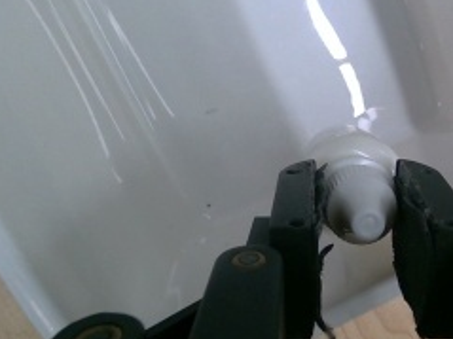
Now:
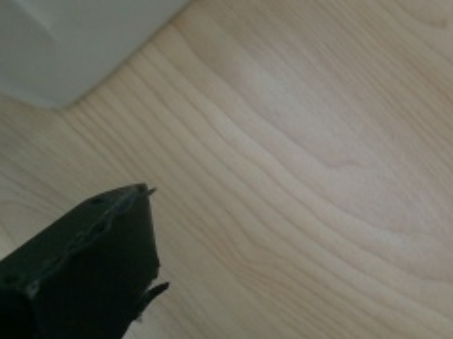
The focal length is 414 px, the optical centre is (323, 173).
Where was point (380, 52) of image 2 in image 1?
out of view
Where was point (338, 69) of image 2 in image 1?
hidden
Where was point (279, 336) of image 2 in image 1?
out of view
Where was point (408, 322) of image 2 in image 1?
out of view
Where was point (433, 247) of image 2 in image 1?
out of view
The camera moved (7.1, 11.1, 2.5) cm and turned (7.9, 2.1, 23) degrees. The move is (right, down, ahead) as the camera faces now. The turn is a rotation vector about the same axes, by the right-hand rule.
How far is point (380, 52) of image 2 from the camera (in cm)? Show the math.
In image 1: out of view, so can't triangulate
Depth by eye ≈ 22.2 cm
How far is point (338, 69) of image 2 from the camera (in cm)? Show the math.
In image 1: hidden, so can't triangulate
Depth by eye ≈ 21.6 cm
